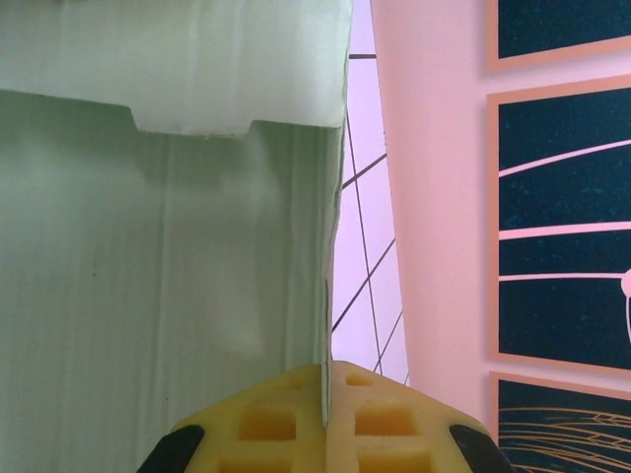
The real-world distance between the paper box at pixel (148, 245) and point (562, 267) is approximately 45.9 centimeters.
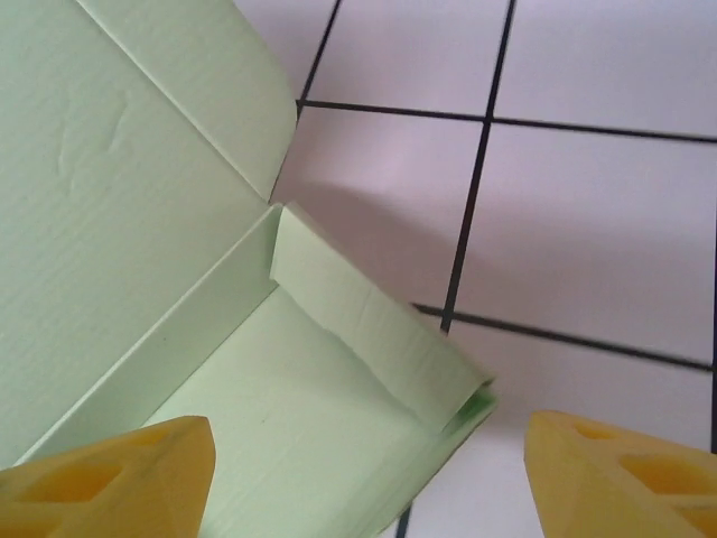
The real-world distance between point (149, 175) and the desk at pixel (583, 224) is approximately 17.2 centimeters.
